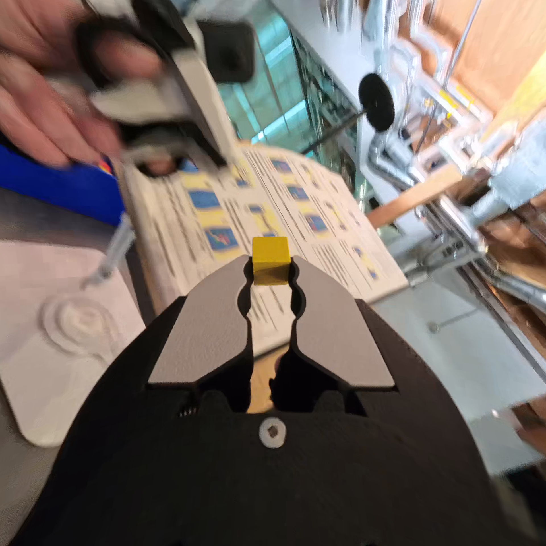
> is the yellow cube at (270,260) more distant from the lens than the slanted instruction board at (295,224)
Nope.
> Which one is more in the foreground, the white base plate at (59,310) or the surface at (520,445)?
The white base plate at (59,310).
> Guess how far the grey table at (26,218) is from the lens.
29.3 centimetres.
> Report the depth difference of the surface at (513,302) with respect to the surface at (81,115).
311.3 centimetres.
